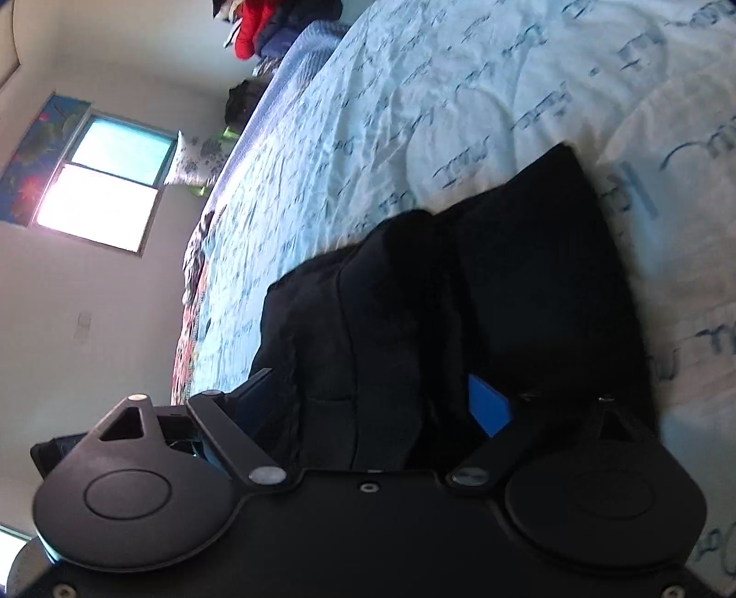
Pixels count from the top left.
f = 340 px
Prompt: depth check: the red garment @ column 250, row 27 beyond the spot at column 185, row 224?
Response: no

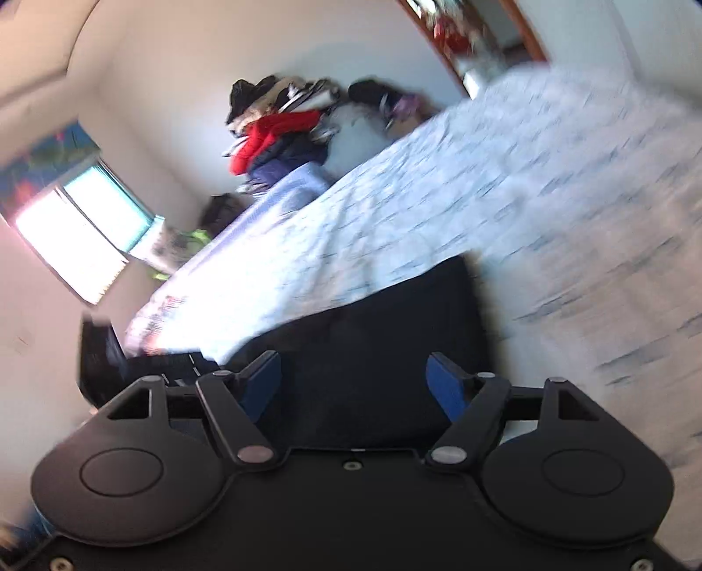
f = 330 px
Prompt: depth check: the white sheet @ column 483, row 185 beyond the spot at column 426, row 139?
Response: no

